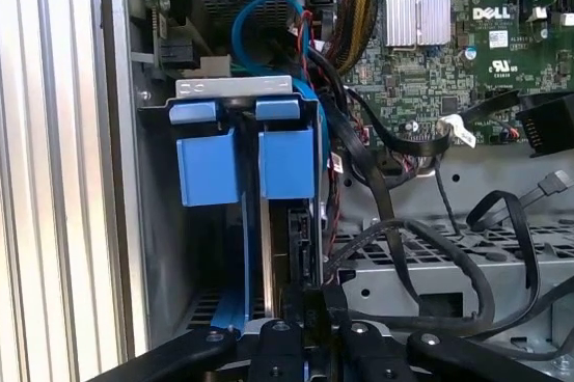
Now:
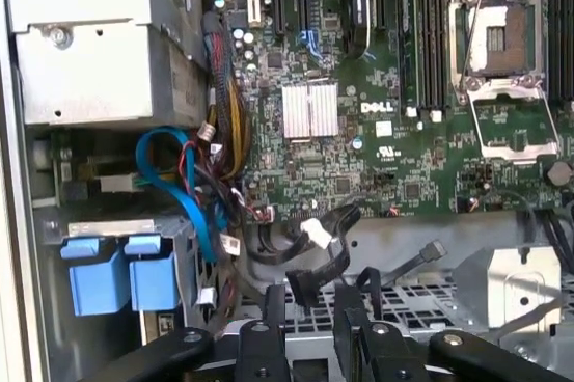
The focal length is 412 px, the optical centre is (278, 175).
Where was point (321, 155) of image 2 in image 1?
[424, 68]
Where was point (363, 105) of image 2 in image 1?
[476, 10]
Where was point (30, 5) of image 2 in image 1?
out of view
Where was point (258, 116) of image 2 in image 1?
hidden
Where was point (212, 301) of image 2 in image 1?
[324, 218]
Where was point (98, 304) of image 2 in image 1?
[210, 192]
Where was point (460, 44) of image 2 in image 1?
out of view
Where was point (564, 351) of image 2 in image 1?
out of view
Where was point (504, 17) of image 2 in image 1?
out of view
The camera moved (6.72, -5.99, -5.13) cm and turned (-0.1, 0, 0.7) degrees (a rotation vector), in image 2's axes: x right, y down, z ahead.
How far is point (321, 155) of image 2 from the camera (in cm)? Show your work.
Same point in image 1: (424, 68)
Lens distortion: small
Corrected for the turn = (424, 68) rotated by (0.1, 0, -0.7) degrees = (423, 65)
Disparity in x = 423 − 321 = 102 px
Pixels from centre = 423 − 278 = 145 px
Depth = (focal length × move right − pixels from centre × move ahead) ÷ disparity = (412 × 6.72 − 145 × (-5.13)) ÷ 102 = (2768.64 − (-743.85)) ÷ 102 = 3512.49 ÷ 102 = 34.4 cm
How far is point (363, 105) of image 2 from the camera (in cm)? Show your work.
Same point in image 1: (476, 10)
Lens distortion: small
Corrected for the turn = (476, 10) rotated by (0.1, 0, -0.7) degrees = (474, 7)
Disparity in x = 474 − 363 = 111 px
Pixels from centre = 474 − 278 = 196 px
Depth = (focal length × move right − pixels from centre × move ahead) ÷ disparity = (412 × 6.72 − 196 × (-5.13)) ÷ 111 = (2768.64 − (-1005.48)) ÷ 111 = 3774.12 ÷ 111 = 34.0 cm
